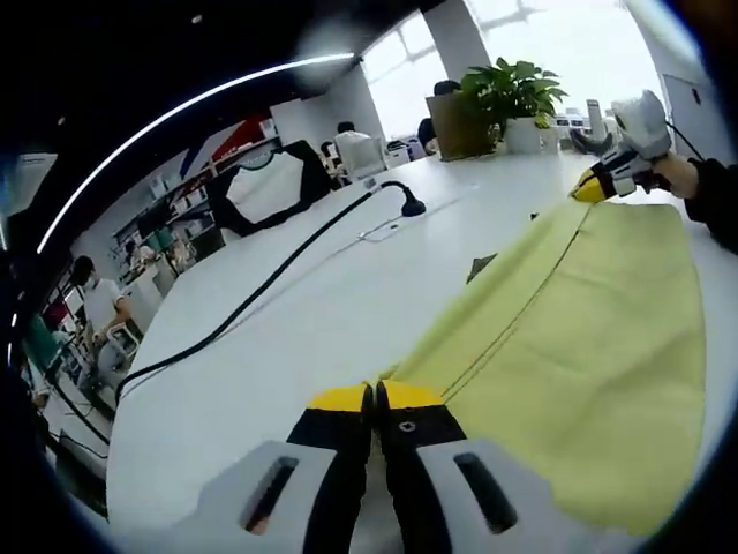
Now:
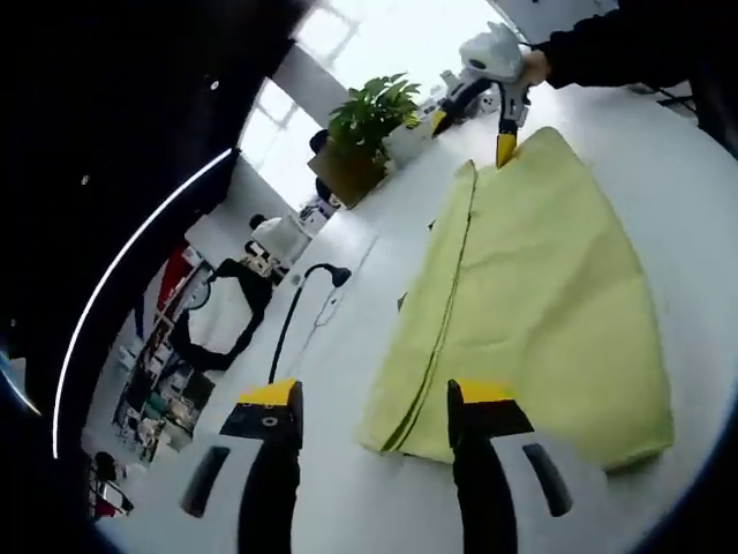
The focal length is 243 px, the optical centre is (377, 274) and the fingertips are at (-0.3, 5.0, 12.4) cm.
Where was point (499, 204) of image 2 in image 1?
[610, 240]
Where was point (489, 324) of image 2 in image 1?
[568, 346]
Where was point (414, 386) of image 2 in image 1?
[466, 361]
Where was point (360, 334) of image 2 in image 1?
[411, 272]
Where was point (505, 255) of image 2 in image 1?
[605, 289]
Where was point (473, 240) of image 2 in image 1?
[575, 254]
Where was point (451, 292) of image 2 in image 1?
[538, 289]
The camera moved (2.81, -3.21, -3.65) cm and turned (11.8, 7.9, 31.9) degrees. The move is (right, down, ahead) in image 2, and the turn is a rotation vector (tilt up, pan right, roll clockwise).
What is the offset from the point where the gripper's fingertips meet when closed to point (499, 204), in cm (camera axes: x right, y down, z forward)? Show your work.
Same point in image 1: (610, 240)
Lens distortion: too large to triangulate
Depth by eye ≈ 22.7 cm
Right of the camera ≈ 13.1 cm
Down from the camera ≈ -7.4 cm
Offset = (right, down, depth) − fingertips = (13.1, -7.4, 22.7) − (-0.3, 5.0, 12.4) = (13.4, -12.4, 10.3) cm
Between the fingers? no
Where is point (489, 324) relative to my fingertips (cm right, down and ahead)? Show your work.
Same point in image 1: (568, 346)
Lens distortion: too large to triangulate
Depth by eye ≈ 14.7 cm
Right of the camera ≈ 7.5 cm
Down from the camera ≈ 3.4 cm
Offset = (right, down, depth) − fingertips = (7.5, 3.4, 14.7) − (-0.3, 5.0, 12.4) = (7.8, -1.6, 2.3) cm
Between the fingers? no
